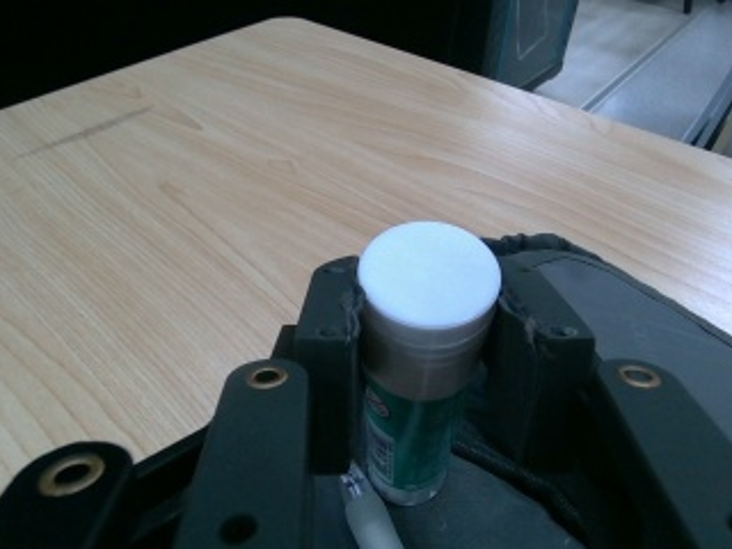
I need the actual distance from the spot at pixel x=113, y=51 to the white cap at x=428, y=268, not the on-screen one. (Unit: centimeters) 80.1 cm
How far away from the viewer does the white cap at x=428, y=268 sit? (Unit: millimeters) 90 mm
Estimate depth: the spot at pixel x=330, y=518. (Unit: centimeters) 14.0 cm
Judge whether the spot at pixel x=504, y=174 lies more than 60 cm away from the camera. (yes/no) No
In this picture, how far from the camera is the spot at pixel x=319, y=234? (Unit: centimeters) 25.4 cm
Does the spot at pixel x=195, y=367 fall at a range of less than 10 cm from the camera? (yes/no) No
